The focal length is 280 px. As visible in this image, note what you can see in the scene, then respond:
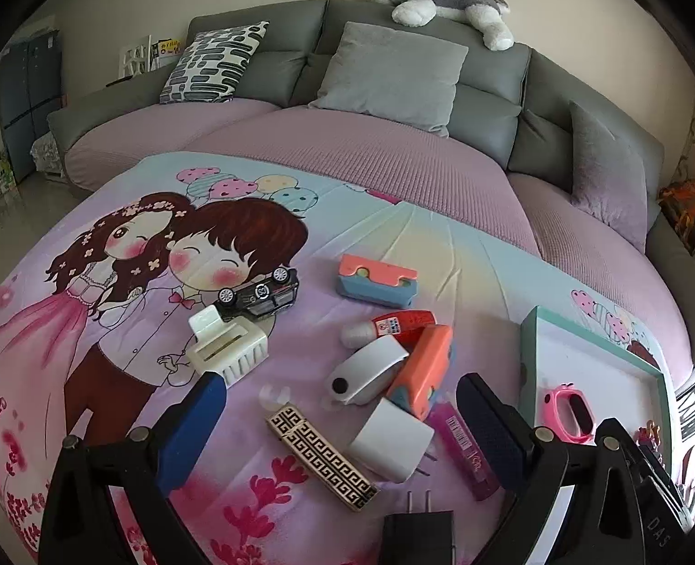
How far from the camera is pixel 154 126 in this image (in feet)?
1.95

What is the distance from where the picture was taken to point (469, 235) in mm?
343

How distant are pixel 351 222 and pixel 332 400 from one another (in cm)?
19.9

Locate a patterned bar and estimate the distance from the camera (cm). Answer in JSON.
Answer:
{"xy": [322, 456], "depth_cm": 14.0}

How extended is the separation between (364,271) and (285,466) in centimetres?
16.4

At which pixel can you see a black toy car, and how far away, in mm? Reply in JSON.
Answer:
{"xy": [260, 294], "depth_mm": 198}

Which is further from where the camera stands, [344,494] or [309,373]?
[309,373]

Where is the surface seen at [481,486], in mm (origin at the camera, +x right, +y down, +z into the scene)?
(93, 136, 136)

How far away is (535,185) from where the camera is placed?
66.3 cm

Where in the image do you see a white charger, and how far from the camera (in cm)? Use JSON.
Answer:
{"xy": [388, 440], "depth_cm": 14.4}

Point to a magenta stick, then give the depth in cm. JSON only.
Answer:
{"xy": [466, 447], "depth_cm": 15.6}

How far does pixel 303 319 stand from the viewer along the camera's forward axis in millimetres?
220

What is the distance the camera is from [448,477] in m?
0.15

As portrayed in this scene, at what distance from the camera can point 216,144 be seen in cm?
47.4

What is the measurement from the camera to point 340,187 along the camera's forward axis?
370 millimetres

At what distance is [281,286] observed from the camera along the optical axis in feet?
0.67

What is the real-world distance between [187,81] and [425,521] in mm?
1234

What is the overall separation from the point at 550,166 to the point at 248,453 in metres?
1.03

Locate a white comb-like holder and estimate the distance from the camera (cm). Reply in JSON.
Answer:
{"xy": [226, 342], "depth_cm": 17.1}

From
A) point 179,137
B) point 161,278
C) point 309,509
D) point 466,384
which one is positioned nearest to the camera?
point 466,384

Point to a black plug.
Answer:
(418,534)

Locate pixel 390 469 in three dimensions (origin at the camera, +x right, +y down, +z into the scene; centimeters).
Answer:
(2.6, 10.9, 13.6)

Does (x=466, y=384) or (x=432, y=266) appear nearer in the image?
(x=466, y=384)
